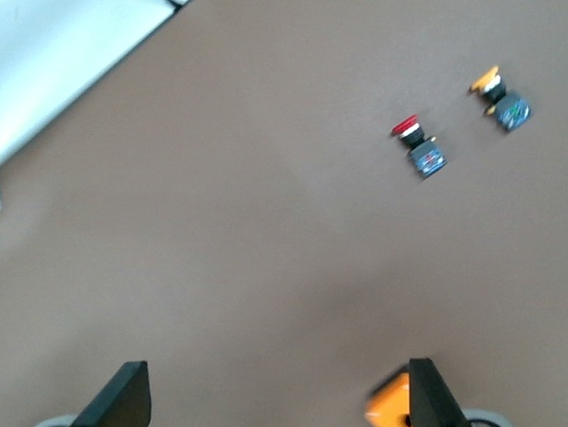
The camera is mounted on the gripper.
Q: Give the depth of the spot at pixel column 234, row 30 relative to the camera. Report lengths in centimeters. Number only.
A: 62.6
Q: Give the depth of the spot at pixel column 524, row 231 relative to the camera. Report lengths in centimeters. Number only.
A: 56.9
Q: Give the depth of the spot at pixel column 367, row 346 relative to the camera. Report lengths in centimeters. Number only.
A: 62.7
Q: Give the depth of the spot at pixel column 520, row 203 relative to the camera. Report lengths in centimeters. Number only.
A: 56.7
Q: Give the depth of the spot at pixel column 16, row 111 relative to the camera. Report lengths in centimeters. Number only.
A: 71.0
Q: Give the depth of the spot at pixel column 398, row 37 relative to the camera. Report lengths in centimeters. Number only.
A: 58.0
